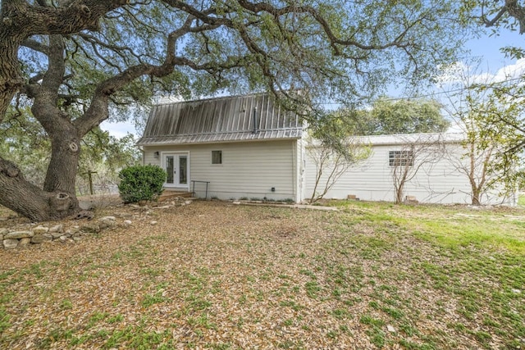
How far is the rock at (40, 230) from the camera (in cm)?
423.0
